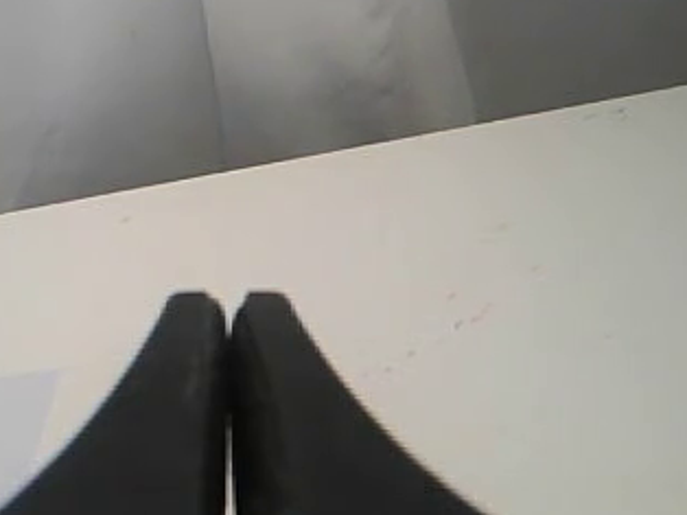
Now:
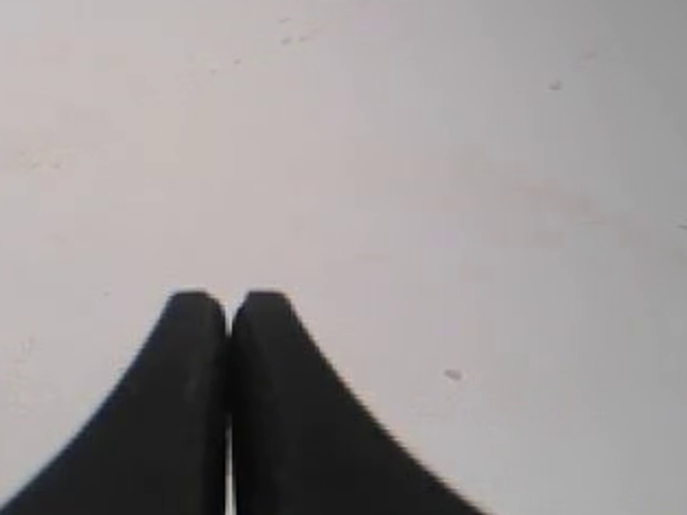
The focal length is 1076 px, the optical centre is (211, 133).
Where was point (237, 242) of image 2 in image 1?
out of view
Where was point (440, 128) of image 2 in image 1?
[643, 429]
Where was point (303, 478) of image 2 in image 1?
on the gripper
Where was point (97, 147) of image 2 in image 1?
hidden
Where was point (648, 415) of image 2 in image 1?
out of view
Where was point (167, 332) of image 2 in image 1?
on the gripper
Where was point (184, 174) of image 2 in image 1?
hidden
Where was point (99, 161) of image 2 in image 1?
hidden
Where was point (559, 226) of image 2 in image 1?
out of view
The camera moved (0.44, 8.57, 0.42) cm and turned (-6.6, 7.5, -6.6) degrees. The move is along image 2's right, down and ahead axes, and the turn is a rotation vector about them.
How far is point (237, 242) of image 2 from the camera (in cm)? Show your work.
In image 1: out of view, so can't triangulate
Depth ≈ 41.1 cm
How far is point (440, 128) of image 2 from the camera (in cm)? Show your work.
In image 1: (643, 429)
Lens distortion: small
With the camera's turn undone = (643, 429) rotated by (6.6, -7.5, 6.6) degrees = (451, 327)
Parallax in y = 327 - 128 = 199 px
Pixels from centre = 327 - 133 = 194 px
Depth = (focal length × move down - pixels from centre × move ahead) / parallax = (1076 × 8.57 - 194 × 0.42) / 199 = (9221.32 - 81.48) / 199 = 9139.84 / 199 = 45.9 cm
